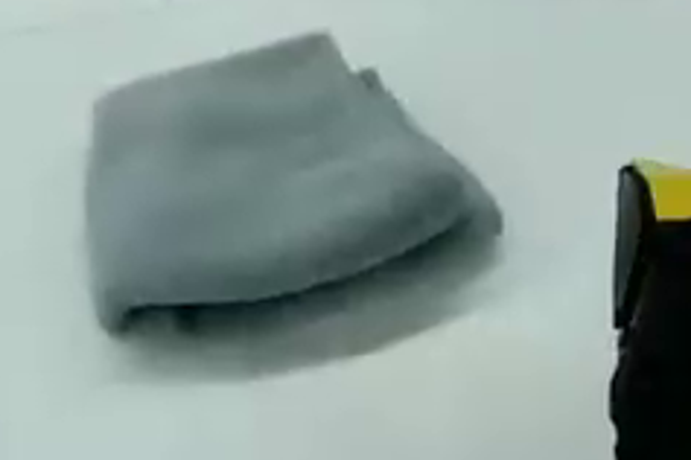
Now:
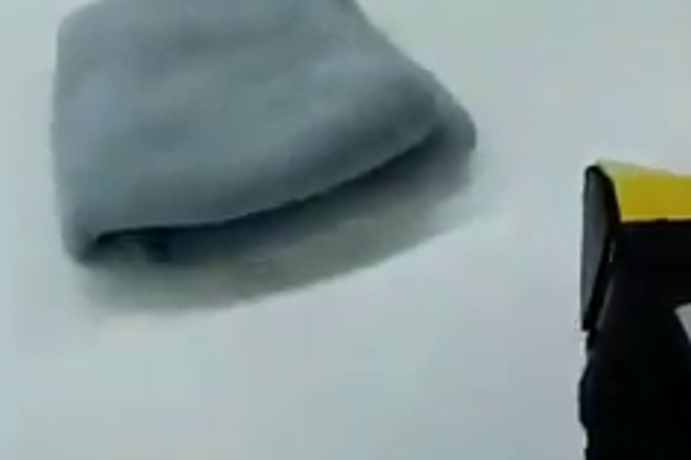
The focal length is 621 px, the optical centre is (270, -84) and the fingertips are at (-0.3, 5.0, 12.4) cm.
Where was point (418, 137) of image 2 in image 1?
[445, 224]
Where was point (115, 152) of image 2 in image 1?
[146, 230]
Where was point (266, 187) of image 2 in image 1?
[295, 269]
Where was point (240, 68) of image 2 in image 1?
[271, 152]
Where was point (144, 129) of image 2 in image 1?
[175, 209]
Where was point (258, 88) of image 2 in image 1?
[288, 172]
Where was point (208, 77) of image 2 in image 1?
[240, 160]
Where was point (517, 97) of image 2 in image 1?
[544, 183]
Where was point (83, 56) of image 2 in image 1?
[116, 135]
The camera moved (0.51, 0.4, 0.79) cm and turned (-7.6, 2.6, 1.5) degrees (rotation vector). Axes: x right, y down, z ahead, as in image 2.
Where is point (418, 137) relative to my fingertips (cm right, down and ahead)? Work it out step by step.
In image 1: (445, 224)
Lens distortion: too large to triangulate
Estimated depth ≈ 23.7 cm
Right of the camera ≈ 6.0 cm
Down from the camera ≈ 9.0 cm
From the fingertips = (right, down, depth) − fingertips = (6.0, 9.0, 23.7) − (-0.3, 5.0, 12.4) = (6.3, 4.0, 11.3) cm
Between the fingers? no
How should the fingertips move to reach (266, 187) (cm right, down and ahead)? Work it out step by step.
In image 1: (295, 269)
Lens distortion: too large to triangulate
Estimated depth ≈ 22.0 cm
Right of the camera ≈ -0.2 cm
Down from the camera ≈ 10.3 cm
From the fingertips = (right, down, depth) − fingertips = (-0.2, 10.3, 22.0) − (-0.3, 5.0, 12.4) = (0.1, 5.3, 9.6) cm
Between the fingers? no
